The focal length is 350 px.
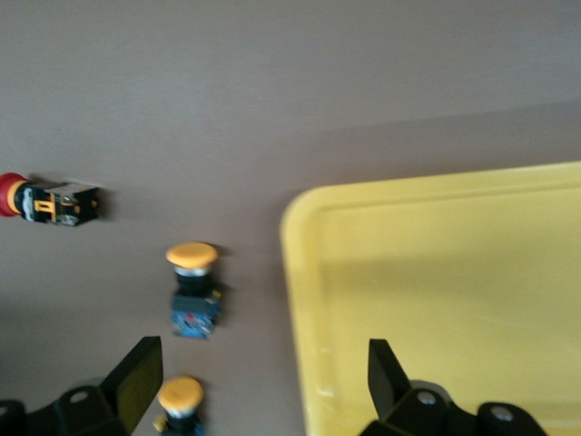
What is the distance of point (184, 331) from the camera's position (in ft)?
0.99

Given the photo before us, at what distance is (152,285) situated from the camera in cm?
32.5

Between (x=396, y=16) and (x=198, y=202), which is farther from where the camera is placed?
(x=198, y=202)

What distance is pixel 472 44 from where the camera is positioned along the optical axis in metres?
0.25

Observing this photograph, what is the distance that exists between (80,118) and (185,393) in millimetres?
263

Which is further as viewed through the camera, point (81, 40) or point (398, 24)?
point (81, 40)

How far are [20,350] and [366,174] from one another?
0.39 m

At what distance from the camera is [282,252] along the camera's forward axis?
0.989ft

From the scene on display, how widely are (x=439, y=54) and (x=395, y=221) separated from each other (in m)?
0.13

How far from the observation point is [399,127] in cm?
26.6

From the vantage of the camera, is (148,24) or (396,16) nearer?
(396,16)

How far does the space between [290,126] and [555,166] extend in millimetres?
188

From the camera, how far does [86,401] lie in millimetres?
103

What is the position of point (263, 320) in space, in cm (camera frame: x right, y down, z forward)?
(-2.6, 9.1, 31.9)

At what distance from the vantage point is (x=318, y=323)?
30.3 centimetres

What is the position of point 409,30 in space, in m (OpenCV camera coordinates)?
(0.084, -0.136, 0.251)

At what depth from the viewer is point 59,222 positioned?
279mm

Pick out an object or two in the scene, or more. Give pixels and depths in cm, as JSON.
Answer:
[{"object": "yellow tray", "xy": [436, 273], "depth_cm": 28.9}, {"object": "red cap", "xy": [10, 194], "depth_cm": 28.0}]
